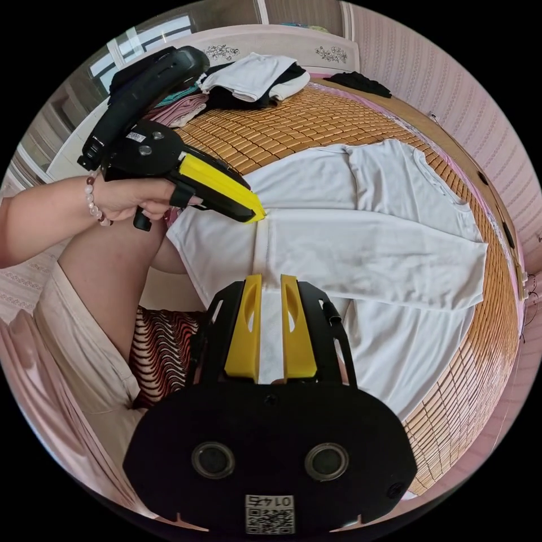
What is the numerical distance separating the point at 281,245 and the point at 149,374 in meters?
0.304

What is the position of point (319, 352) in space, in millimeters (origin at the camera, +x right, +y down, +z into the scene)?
(21, 34, 64)

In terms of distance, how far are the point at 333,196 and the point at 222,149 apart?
10.76 inches

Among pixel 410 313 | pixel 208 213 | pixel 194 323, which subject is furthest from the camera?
pixel 194 323

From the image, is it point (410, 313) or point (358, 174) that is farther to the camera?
point (358, 174)

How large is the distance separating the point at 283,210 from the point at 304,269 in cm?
9.3

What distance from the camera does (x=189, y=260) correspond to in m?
0.224

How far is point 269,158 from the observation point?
0.853 feet

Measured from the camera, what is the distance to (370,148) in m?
0.252

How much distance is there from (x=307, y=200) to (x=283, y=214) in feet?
0.158

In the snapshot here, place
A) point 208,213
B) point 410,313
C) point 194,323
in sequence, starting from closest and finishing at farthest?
point 410,313 < point 208,213 < point 194,323

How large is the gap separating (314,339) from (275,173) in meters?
0.273

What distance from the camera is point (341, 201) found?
0.722 ft

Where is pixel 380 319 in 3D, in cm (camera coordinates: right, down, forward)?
(13.9, 5.4, 16.9)

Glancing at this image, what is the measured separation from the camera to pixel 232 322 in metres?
0.078

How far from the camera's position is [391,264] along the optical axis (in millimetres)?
186

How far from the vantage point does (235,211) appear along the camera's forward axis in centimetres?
14.0

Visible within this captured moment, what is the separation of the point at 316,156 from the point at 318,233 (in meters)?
0.183

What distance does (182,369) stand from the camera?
260mm

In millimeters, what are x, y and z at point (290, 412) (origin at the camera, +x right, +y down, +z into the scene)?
(6, 44, 40)

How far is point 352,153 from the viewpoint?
24.3cm

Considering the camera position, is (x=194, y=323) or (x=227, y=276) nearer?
(x=227, y=276)
